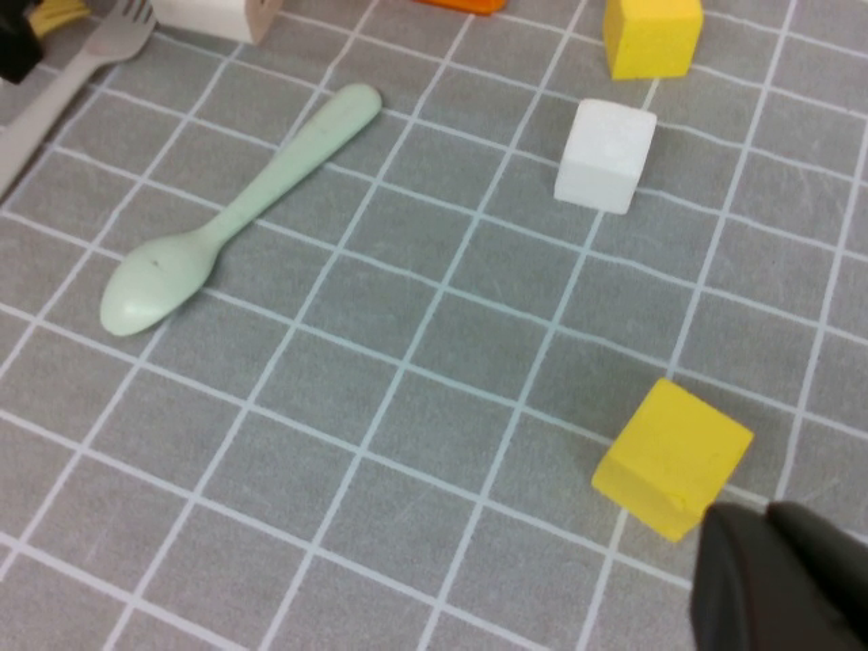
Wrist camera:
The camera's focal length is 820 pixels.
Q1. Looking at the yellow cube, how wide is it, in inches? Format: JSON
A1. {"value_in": 1.4}

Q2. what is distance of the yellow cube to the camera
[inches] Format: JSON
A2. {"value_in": 10.4}

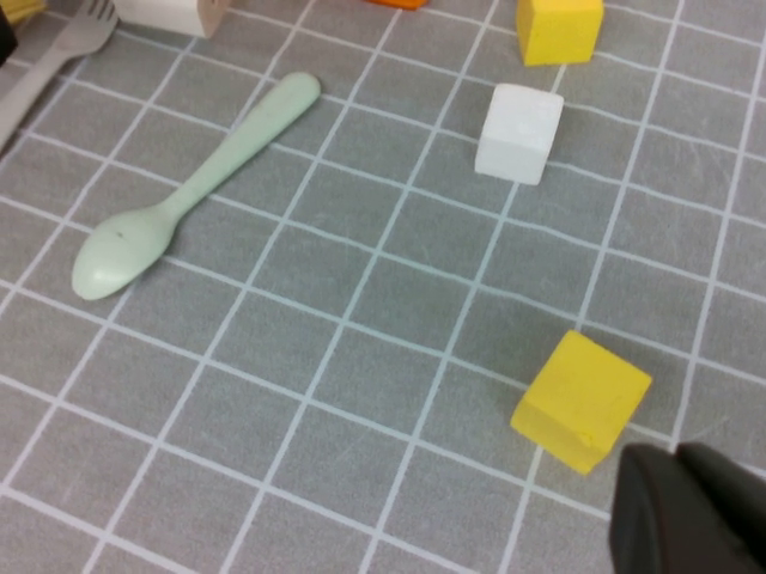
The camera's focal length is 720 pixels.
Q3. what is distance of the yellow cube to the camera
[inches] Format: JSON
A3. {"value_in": 10.4}

